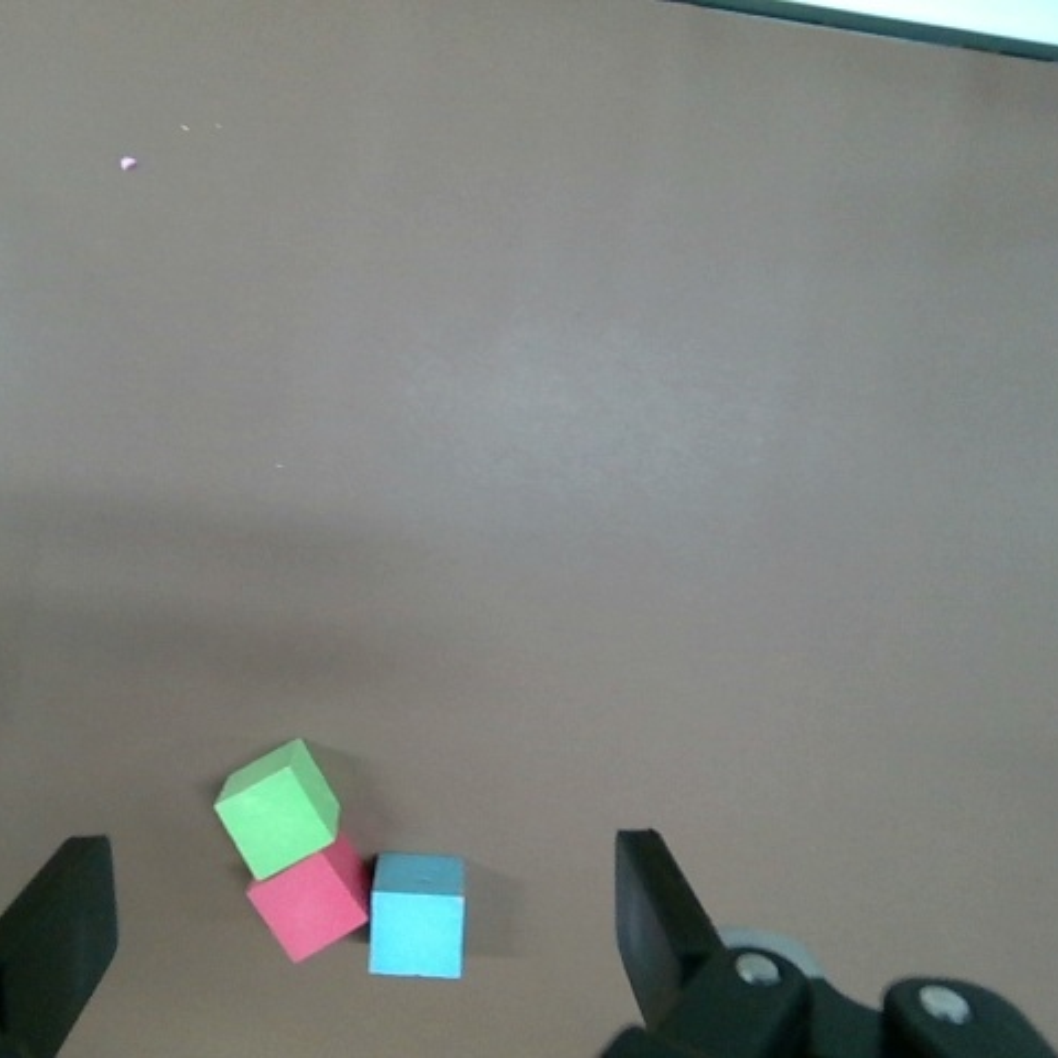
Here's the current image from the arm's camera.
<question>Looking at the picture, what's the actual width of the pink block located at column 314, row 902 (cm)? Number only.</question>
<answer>7.6</answer>
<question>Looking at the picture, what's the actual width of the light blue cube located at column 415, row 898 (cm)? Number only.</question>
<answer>6.3</answer>
